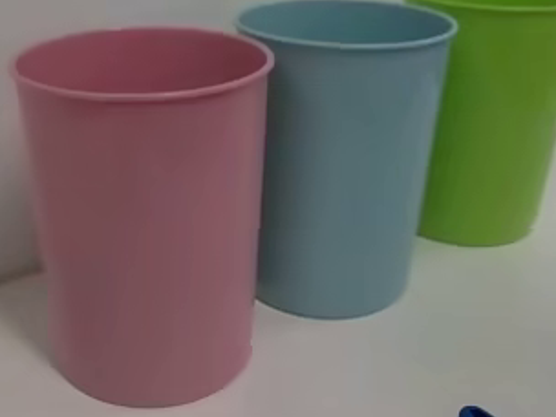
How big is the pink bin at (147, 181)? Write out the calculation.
True span ≈ 26.8 cm
Edge pixels: (142, 28), (142, 405)
Span in pixels = 405 − 28 = 377 px
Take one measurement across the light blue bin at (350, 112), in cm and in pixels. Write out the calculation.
True span ≈ 26.5 cm
Edge pixels: (346, 0), (346, 317)
Span in pixels = 317 − 0 = 317 px
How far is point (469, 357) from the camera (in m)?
0.54
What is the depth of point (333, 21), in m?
0.61
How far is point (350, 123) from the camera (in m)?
0.50
